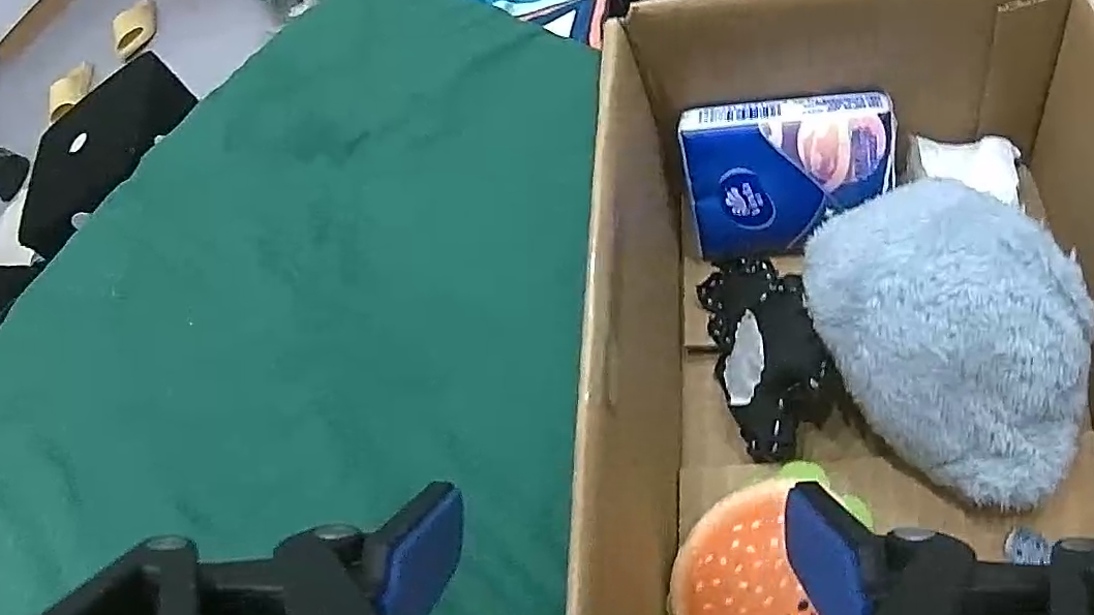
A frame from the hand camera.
The blue tissue pack at [766, 171] less wide than 10cm? Format: JSON
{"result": true}
Which would the camera see as farther away: the fluffy light-blue plush at [955, 319] or the cardboard box at [996, 54]? Format: JSON
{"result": "cardboard box"}
